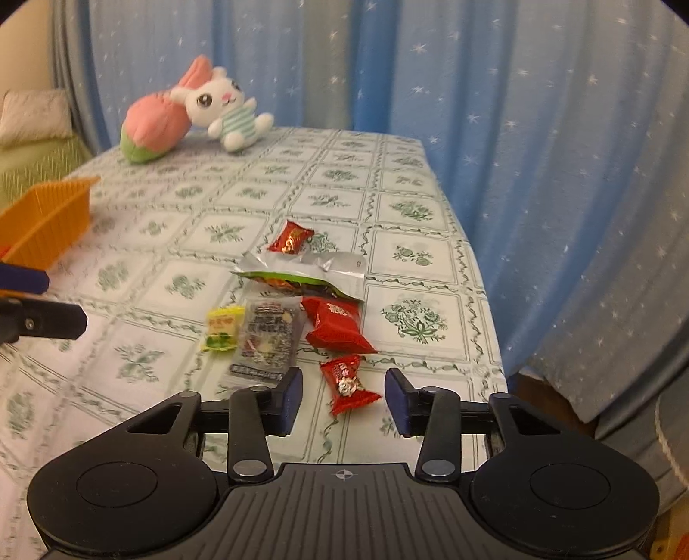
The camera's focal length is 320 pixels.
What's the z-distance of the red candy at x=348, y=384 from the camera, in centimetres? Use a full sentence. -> The estimated depth of the red candy at x=348, y=384 from the camera is 18.7 cm.
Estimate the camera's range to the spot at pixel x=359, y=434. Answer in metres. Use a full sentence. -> The z-distance from the camera to the spot at pixel x=359, y=434 is 0.182 m.
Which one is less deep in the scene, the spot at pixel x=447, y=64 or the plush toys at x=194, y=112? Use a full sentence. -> Measured from the camera, the closer of the spot at pixel x=447, y=64 and the plush toys at x=194, y=112 is the plush toys at x=194, y=112.
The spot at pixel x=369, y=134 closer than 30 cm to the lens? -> No.
